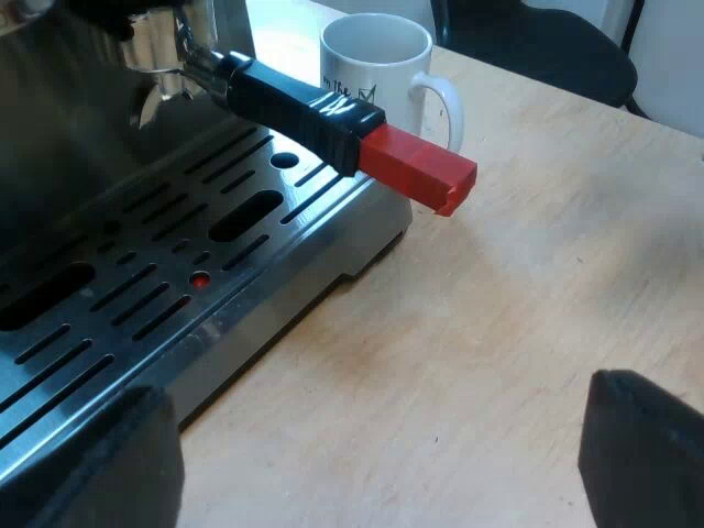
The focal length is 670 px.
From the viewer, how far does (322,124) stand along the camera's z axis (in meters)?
0.285

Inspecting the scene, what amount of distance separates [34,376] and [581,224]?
370 mm

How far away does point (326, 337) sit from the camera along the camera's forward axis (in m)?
0.405

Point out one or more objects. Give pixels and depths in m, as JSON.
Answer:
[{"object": "white mug", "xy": [380, 68], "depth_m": 0.453}, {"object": "dark chair", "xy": [550, 44], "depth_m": 1.045}, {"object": "drip tray", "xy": [143, 292], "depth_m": 0.347}]

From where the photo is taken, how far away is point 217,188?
1.348 feet

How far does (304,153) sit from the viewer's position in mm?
440

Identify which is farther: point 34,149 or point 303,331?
point 303,331

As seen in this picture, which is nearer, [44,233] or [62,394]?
[62,394]

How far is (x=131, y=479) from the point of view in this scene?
98mm

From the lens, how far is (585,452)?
0.120 metres

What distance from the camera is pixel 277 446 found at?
0.351 metres

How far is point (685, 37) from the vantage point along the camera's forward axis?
4.227 ft

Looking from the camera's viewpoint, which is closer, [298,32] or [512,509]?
[512,509]

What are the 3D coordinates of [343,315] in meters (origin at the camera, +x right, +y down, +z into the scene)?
(-0.011, 0.022, 0.418)

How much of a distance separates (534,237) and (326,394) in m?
0.201

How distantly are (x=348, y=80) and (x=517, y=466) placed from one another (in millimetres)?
278

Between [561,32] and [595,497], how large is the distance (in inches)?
42.99

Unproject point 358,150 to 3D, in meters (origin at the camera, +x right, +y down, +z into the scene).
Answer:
(-0.001, -0.055, 0.280)
